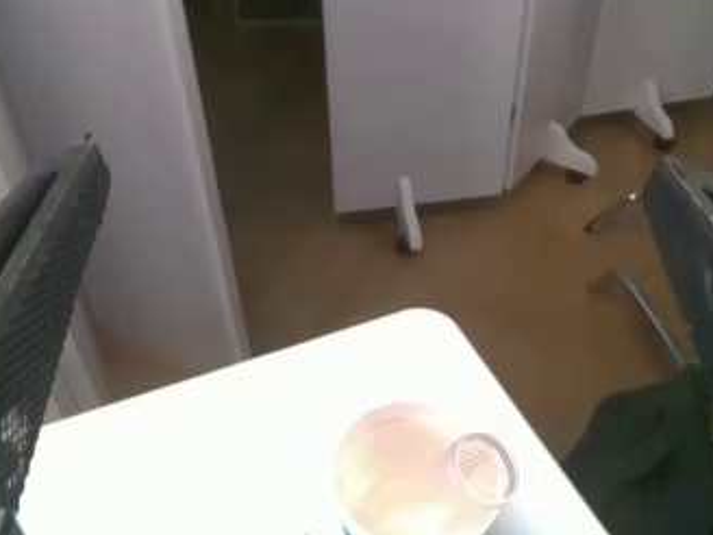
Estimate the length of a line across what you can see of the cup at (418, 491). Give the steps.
Real span ≈ 7.5 cm
Edges: (335, 491), (514, 491)
Apparent span = 514 - 335 = 179 px
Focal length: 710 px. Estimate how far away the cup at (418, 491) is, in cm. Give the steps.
Depth = focal length · real span / apparent span = 710 · 7.5 / 179 = 29.7 cm
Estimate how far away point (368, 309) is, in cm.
145.1
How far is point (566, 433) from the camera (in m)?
1.194
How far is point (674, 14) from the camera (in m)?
1.767
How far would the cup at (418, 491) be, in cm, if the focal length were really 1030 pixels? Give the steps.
Depth = focal length · real span / apparent span = 1030 · 7.5 / 179 = 43.2 cm
